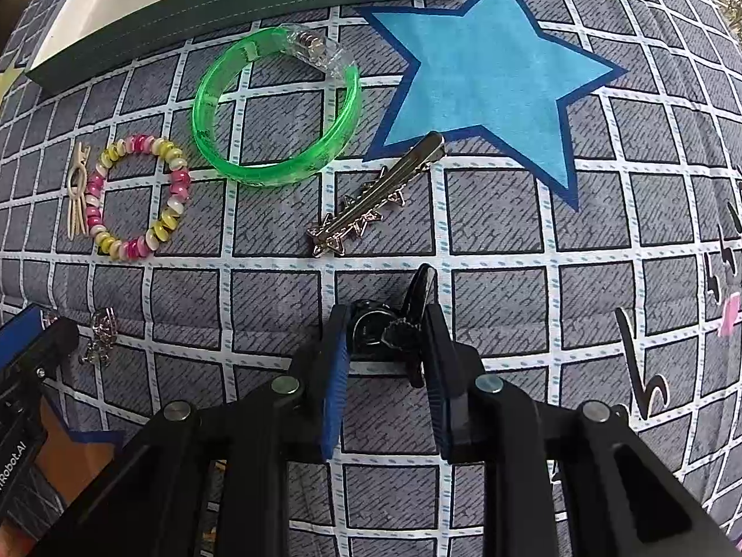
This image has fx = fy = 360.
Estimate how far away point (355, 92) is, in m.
0.138
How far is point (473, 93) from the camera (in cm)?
14.4
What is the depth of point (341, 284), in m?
0.133
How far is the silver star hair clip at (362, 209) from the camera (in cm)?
13.9
